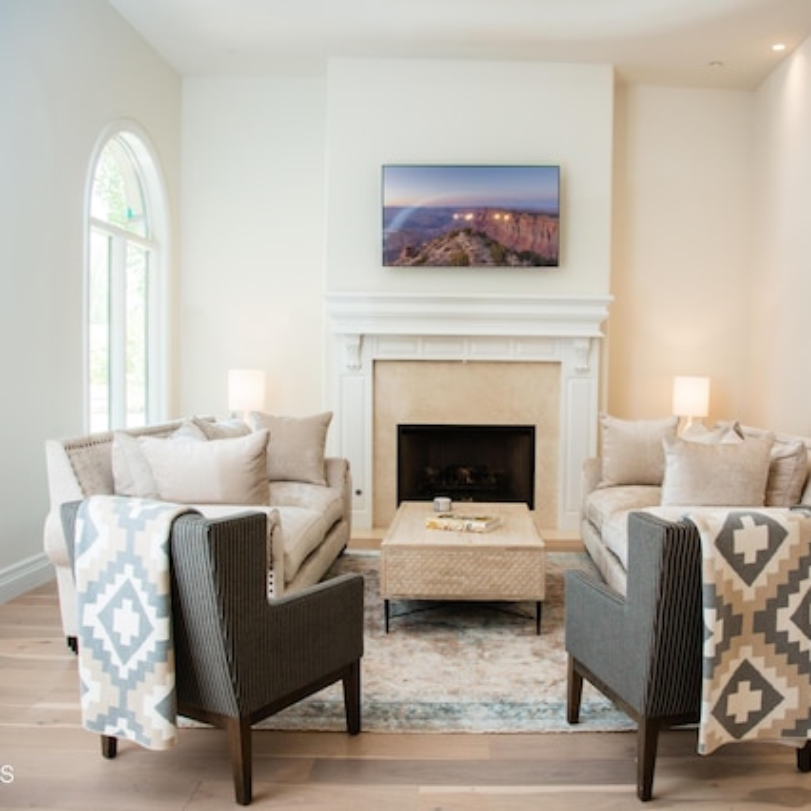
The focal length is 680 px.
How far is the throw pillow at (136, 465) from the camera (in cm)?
309.8
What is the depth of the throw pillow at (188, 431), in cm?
352.9
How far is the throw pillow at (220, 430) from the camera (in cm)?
385.0
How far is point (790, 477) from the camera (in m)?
3.34
